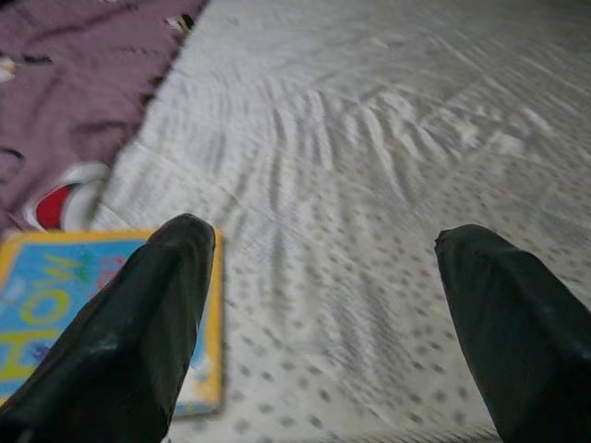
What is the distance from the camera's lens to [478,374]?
0.083 m

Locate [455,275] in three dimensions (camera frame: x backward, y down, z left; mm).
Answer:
(-93, 15, -40)

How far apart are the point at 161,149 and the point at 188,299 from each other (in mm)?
439

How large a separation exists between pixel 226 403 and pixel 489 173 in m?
0.396

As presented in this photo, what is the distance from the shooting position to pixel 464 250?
0.291 ft

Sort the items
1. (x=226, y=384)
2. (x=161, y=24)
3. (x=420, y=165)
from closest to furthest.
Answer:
(x=226, y=384), (x=420, y=165), (x=161, y=24)

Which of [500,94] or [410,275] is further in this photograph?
[500,94]

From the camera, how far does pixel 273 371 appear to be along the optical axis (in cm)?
26.6

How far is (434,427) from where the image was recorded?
0.241 m

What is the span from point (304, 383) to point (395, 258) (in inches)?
5.75

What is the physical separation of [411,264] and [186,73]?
531 millimetres

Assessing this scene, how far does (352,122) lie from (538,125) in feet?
0.919

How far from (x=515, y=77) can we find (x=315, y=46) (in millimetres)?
395

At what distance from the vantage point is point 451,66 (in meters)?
0.728

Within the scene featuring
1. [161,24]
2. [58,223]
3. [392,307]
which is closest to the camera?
[392,307]

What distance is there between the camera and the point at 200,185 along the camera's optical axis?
0.427m

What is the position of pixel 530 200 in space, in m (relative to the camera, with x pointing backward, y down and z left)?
(-0.422, -0.018, -0.263)

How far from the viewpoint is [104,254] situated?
1.087ft

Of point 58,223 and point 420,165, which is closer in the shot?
point 58,223

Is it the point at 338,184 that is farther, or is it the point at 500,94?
the point at 500,94

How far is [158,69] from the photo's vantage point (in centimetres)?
64.4

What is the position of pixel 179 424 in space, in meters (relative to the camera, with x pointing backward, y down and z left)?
(-0.238, 0.132, 0.074)

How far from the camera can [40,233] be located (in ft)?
1.112
